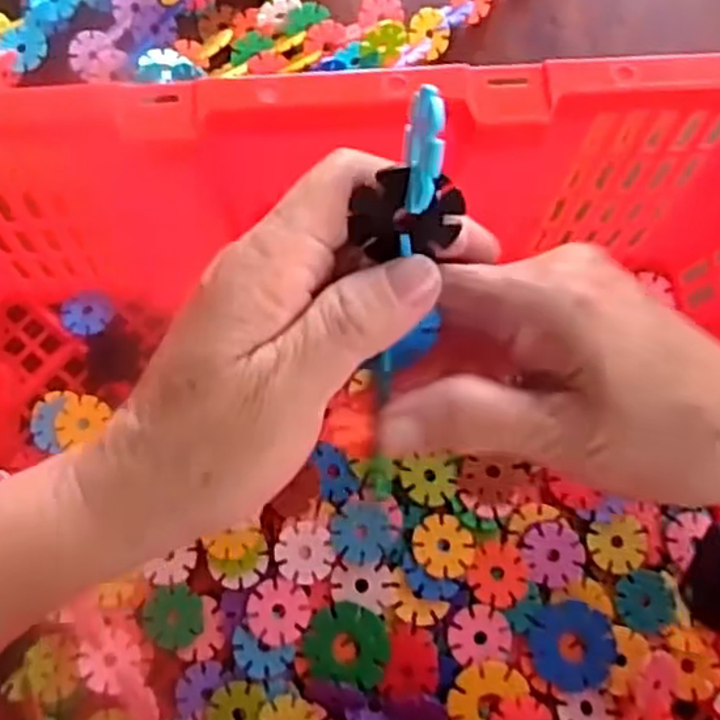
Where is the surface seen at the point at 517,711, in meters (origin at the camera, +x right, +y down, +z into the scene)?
(0.076, 0.173, 0.426)

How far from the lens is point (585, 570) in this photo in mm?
445

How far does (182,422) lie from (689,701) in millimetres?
352

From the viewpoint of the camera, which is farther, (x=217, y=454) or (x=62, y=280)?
(x=62, y=280)

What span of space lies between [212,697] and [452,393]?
26.0cm

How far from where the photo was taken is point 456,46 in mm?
532

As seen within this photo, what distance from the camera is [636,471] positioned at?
0.769 feet

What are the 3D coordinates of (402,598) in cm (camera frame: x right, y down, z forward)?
(2.0, 12.1, 43.0)

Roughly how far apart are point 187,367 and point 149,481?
1.26 inches

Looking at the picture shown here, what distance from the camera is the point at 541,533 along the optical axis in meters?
0.442

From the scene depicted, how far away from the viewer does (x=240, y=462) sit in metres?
0.209

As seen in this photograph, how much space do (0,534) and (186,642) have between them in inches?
9.10

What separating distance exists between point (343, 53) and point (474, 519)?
0.290m

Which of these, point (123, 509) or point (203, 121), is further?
point (203, 121)

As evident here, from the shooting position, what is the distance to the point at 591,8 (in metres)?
0.551

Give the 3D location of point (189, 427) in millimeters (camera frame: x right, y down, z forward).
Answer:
(-44, 17, 206)

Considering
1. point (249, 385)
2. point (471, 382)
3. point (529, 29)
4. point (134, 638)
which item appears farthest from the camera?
point (529, 29)

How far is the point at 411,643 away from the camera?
425 mm

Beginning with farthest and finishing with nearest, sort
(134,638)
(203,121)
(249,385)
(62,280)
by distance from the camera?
(62,280)
(134,638)
(203,121)
(249,385)

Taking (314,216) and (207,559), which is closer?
(314,216)

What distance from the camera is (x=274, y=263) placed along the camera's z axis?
0.211m

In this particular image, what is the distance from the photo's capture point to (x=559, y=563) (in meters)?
0.441

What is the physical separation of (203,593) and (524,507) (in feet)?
0.573
